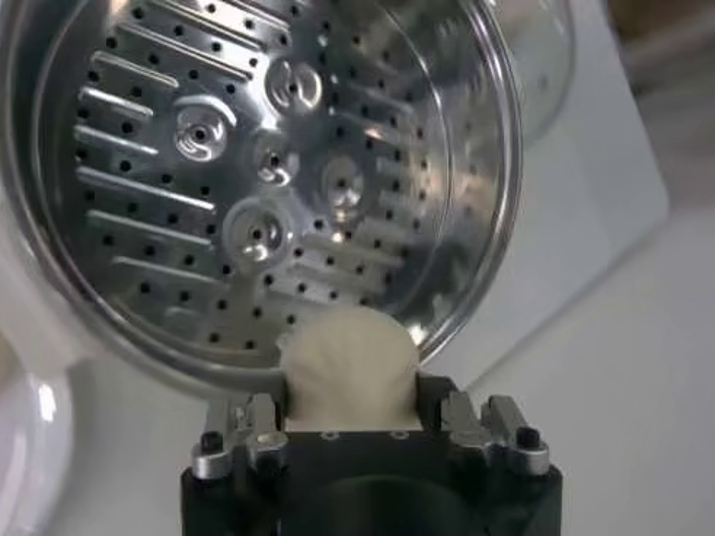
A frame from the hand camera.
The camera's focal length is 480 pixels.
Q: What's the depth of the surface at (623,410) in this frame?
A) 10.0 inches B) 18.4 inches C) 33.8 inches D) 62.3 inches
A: B
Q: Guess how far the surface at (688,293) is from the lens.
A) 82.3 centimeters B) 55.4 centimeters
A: B
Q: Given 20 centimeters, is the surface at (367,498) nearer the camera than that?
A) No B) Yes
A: B
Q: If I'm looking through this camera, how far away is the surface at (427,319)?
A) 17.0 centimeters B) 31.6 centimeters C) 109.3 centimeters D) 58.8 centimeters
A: B
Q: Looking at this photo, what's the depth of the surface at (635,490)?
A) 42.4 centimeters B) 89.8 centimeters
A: A
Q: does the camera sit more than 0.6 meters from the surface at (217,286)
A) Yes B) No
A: B
